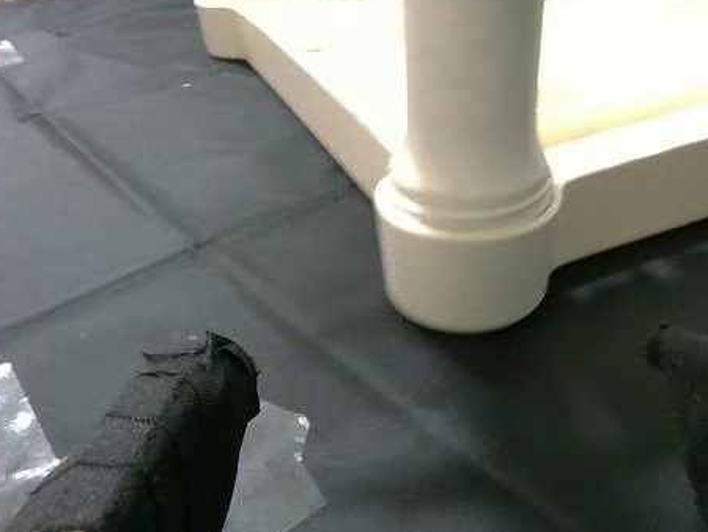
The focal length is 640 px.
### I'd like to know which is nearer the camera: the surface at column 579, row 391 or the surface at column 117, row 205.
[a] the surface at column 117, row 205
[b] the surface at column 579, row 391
[b]

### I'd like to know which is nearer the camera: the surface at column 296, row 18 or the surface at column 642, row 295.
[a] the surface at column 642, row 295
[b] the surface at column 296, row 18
[a]

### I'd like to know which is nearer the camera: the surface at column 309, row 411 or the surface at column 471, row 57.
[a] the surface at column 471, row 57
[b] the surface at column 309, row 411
[a]

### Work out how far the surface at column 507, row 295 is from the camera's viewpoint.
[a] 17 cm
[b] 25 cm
[a]

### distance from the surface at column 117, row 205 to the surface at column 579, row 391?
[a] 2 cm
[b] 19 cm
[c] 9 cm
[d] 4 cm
[b]

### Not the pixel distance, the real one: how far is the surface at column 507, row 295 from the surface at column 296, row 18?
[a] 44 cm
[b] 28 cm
[b]

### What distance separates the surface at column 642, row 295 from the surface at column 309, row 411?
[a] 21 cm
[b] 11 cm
[b]

